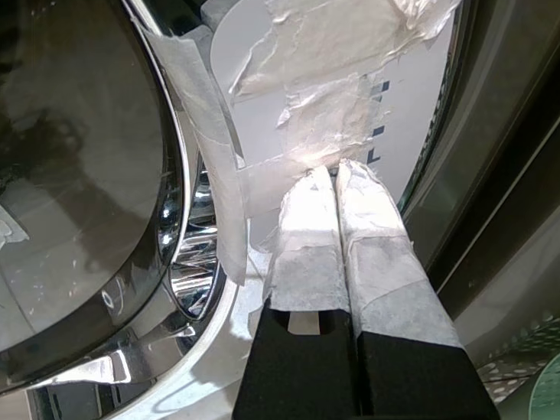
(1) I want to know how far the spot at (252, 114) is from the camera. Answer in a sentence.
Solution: From the lens, the spot at (252, 114) is about 4.4 inches away.
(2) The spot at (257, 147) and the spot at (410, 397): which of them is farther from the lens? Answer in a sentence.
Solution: Comparing how far the spot at (257, 147) and the spot at (410, 397) are from the camera, the farther is the spot at (257, 147).
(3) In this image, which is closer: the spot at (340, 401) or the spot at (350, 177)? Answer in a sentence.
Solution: Of the spot at (350, 177) and the spot at (340, 401), the one nearer the lens is the spot at (340, 401).
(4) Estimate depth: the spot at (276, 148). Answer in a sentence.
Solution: The estimated depth of the spot at (276, 148) from the camera is 4.8 inches.
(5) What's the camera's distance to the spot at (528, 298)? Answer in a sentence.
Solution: Looking through the camera, the spot at (528, 298) is about 11.1 inches away.
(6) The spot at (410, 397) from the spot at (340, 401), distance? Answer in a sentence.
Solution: Going straight from the spot at (410, 397) to the spot at (340, 401) covers 0.4 inches.
